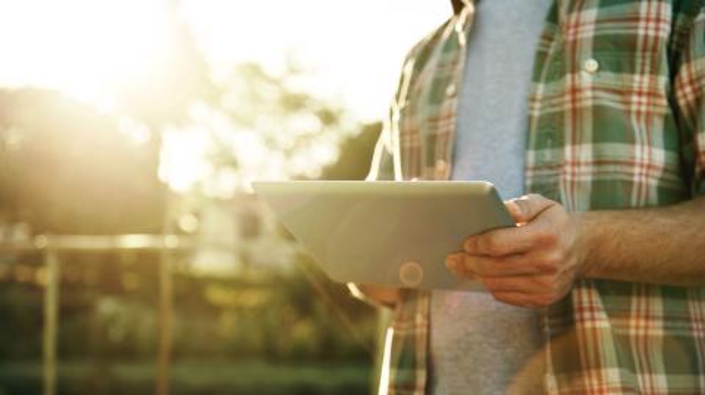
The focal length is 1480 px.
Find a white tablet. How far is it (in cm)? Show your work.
Position in the image: (385, 225)
Endpoints: (276, 216), (511, 225)
Size in pixels = √((511 - 276)² + (225 - 216)²) = 235 px
Actual size ≈ 22.5 cm
Depth = focal length × actual size / size in pixels = 1480 × 22.5 / 235 = 141.7 cm
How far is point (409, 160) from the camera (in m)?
1.800
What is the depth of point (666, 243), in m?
1.462
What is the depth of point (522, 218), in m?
1.368
